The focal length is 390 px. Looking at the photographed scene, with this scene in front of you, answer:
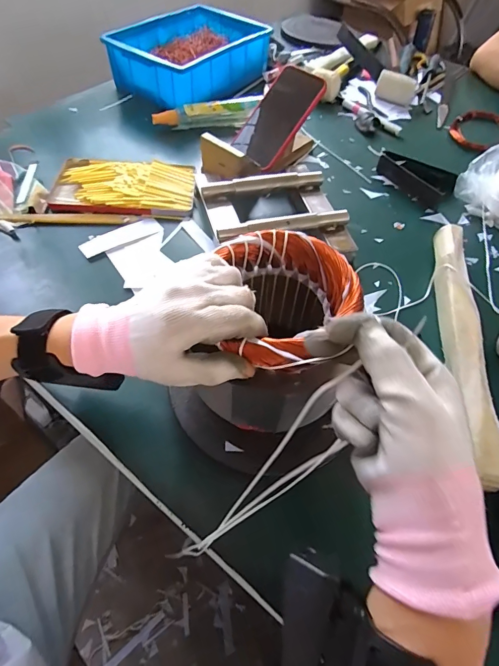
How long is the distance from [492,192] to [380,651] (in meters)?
0.620

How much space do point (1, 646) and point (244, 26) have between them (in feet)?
3.322

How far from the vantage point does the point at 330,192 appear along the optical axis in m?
0.610

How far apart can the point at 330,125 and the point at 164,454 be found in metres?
0.669

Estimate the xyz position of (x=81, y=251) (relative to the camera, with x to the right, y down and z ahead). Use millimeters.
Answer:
(-213, -103, 490)

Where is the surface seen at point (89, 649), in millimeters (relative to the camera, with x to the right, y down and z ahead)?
(-335, 662, 809)

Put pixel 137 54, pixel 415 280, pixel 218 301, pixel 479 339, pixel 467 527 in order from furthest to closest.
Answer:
pixel 137 54
pixel 415 280
pixel 479 339
pixel 218 301
pixel 467 527

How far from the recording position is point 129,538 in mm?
949

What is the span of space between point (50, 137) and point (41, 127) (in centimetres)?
2.8

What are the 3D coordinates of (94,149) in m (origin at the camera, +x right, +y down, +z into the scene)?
(-0.273, -0.325, 0.683)

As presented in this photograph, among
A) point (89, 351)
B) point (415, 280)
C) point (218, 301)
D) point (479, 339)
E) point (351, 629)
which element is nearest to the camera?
point (351, 629)

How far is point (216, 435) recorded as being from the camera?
14.05 inches

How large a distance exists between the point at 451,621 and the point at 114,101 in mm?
850

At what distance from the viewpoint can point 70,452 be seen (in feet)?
1.791

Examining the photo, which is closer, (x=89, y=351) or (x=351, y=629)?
(x=351, y=629)

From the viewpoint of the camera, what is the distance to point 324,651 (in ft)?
0.665

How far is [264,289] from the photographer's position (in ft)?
1.152

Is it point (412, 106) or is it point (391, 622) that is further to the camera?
point (412, 106)

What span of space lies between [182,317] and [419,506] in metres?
0.168

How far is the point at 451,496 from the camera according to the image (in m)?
0.175

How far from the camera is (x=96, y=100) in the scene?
0.714 meters

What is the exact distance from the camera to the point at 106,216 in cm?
52.7

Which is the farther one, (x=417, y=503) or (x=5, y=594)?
(x=5, y=594)
